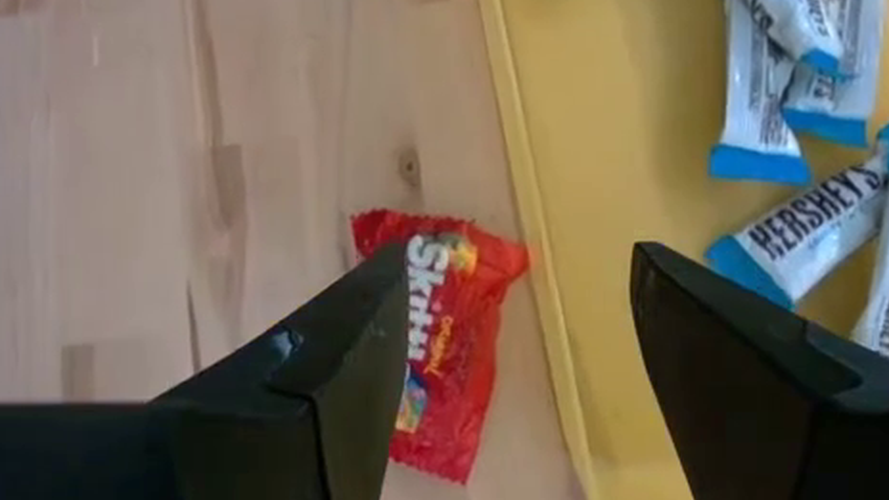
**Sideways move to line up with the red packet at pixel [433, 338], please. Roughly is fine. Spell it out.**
twenty-five millimetres to the left

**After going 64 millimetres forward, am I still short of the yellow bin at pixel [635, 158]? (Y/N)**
Y

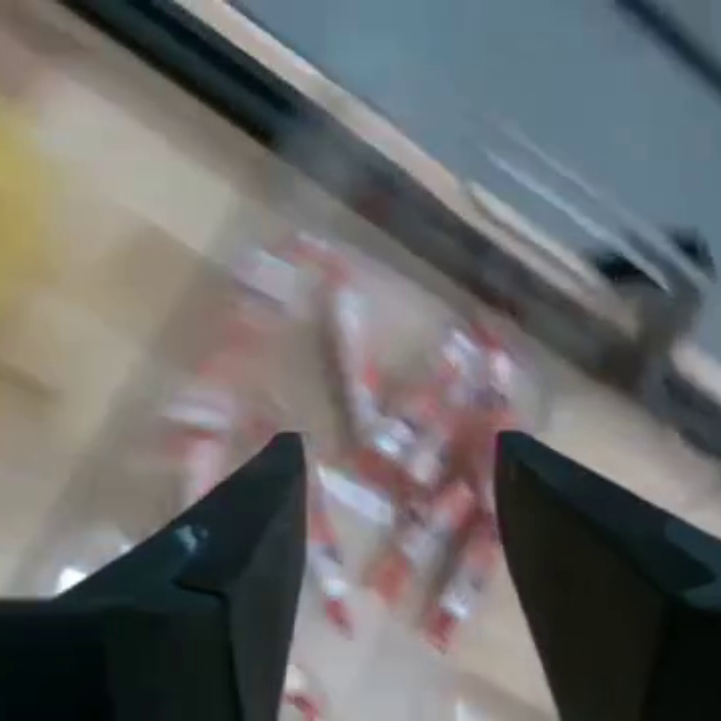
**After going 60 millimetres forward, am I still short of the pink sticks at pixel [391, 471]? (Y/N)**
Y

